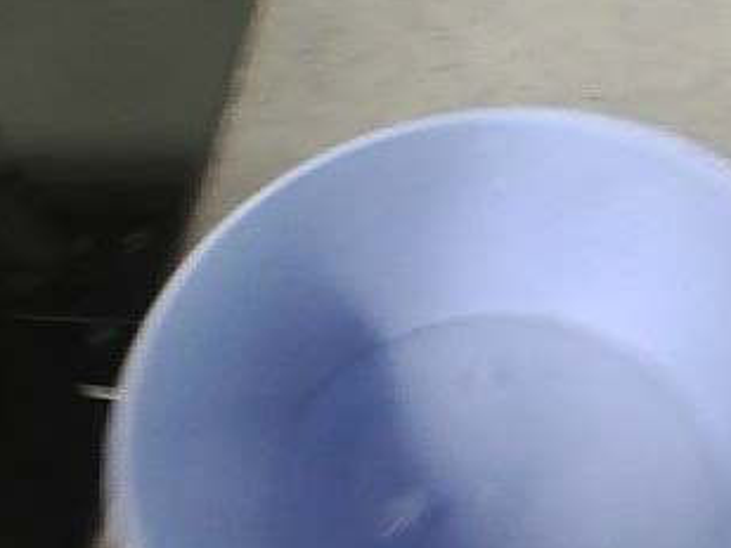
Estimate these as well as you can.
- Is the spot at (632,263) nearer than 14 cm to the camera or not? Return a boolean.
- false
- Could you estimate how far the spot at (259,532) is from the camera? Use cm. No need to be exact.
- around 27 cm
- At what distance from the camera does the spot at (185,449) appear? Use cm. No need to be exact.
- around 26 cm
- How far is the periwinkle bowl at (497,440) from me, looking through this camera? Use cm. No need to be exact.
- around 29 cm
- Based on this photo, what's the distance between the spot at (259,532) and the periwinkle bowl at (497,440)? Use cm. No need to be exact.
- around 6 cm
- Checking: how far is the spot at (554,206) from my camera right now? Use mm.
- around 277 mm
